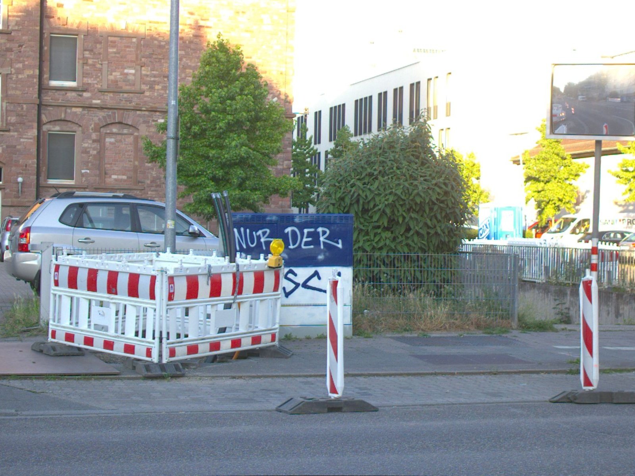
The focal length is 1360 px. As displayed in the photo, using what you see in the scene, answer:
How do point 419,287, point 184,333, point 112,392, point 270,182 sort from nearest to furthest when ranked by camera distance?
1. point 112,392
2. point 184,333
3. point 419,287
4. point 270,182

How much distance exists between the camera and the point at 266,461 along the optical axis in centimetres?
886

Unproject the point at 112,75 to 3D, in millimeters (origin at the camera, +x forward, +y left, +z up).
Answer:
(53764, 8106, 6374)

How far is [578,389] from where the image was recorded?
1285 cm

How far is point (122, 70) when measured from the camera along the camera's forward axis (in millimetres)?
53845

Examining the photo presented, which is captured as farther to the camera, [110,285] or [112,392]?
[110,285]

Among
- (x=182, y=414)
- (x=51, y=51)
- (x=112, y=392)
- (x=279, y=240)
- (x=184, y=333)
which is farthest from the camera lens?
(x=51, y=51)

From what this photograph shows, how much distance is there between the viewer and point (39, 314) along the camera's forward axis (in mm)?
18020

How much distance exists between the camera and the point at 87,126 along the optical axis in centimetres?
5387

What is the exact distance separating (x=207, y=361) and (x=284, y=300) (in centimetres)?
149

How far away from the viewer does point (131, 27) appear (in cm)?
5389

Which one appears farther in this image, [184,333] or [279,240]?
[279,240]

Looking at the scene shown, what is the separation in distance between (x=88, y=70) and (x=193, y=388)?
42194 millimetres

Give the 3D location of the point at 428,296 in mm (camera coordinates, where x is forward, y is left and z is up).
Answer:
(19467, -1593, -837)

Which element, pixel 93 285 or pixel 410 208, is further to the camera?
pixel 410 208

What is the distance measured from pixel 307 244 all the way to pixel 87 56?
124ft

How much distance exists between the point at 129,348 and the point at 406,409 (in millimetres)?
3804

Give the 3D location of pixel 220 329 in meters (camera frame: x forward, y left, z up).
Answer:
(14.63, 1.04, -0.97)

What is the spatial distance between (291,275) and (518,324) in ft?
15.0

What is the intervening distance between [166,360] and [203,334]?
0.61 m

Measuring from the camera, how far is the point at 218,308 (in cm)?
1731

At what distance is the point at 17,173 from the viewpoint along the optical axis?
173 feet

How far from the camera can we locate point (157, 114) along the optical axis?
5420 centimetres
